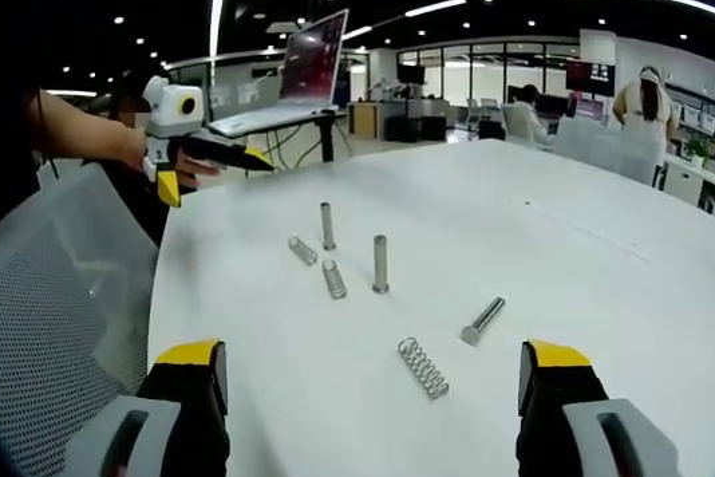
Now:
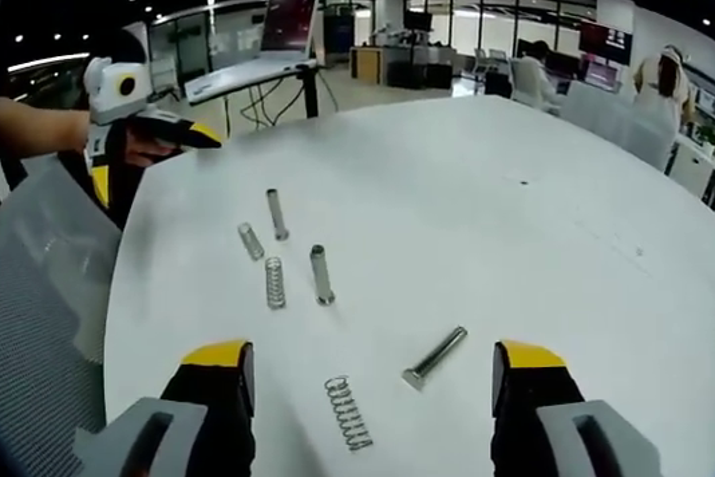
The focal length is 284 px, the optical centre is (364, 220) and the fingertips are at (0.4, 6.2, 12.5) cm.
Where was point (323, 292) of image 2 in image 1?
[379, 282]
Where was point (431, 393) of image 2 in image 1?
[484, 348]
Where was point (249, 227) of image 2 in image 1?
[298, 239]
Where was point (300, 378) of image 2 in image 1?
[370, 347]
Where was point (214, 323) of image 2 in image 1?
[275, 316]
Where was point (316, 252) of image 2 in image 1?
[379, 240]
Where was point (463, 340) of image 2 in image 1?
[501, 308]
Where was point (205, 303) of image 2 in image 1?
[265, 299]
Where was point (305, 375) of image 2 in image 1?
[374, 344]
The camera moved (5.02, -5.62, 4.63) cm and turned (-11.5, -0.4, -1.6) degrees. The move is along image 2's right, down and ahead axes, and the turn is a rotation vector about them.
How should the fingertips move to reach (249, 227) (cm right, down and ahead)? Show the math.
Same point in image 1: (298, 239)
Lens distortion: too large to triangulate
Estimated depth ≈ 30.3 cm
Right of the camera ≈ -13.0 cm
Down from the camera ≈ 0.7 cm
Offset = (right, down, depth) − fingertips = (-13.0, 0.7, 30.3) − (0.4, 6.2, 12.5) = (-13.4, -5.5, 17.8) cm
Between the fingers? no
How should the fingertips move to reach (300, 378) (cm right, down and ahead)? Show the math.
Same point in image 1: (370, 347)
Lens distortion: too large to triangulate
Estimated depth ≈ 17.8 cm
Right of the camera ≈ -4.6 cm
Down from the camera ≈ 11.4 cm
Offset = (right, down, depth) − fingertips = (-4.6, 11.4, 17.8) − (0.4, 6.2, 12.5) = (-5.0, 5.2, 5.3) cm
Between the fingers? no
